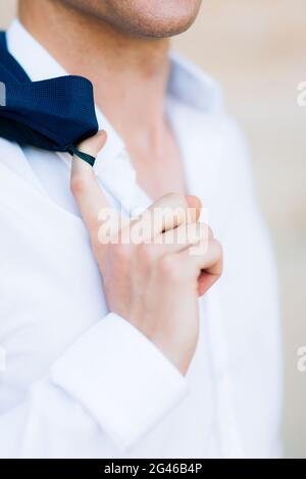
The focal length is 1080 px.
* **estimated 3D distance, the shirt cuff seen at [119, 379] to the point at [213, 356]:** 19.5 cm
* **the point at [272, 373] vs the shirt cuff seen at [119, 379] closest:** the shirt cuff seen at [119, 379]
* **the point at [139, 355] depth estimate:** 80.2 cm
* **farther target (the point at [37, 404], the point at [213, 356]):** the point at [213, 356]
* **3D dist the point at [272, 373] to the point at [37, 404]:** 36.6 cm
